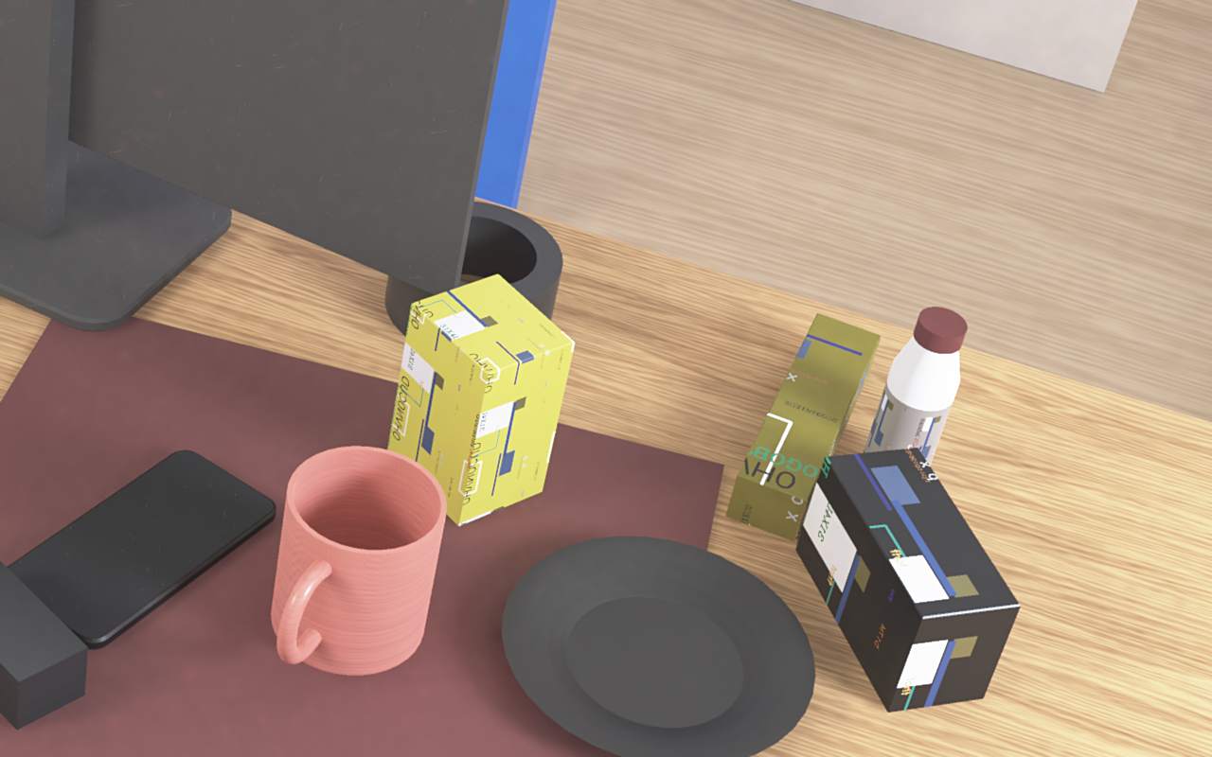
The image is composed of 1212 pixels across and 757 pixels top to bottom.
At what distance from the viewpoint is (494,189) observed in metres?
2.90

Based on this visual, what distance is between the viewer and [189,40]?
140.9cm

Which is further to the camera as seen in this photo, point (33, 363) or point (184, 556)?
point (33, 363)

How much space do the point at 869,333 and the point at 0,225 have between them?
0.57 m

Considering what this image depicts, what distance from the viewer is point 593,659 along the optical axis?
131.5 cm

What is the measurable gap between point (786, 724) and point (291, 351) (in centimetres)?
41.2

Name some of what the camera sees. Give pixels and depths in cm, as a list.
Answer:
- box (803, 427): 146.5 cm
- plate (658, 649): 133.0 cm

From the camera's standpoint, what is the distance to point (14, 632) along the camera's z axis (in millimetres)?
1210

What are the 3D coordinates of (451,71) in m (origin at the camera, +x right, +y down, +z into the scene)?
(-0.088, -0.174, 1.343)

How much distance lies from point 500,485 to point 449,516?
1.38 inches

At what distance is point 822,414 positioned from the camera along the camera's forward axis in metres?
1.48

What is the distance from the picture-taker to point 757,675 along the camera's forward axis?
1324 millimetres

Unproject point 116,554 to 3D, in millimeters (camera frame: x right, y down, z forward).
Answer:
(-270, 97, 1306)

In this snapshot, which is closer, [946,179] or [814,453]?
[814,453]

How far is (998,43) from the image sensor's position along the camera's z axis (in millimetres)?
3566

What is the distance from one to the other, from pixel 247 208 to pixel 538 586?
0.31 metres

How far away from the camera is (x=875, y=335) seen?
1.55 m

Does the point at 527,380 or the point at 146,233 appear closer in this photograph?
the point at 527,380
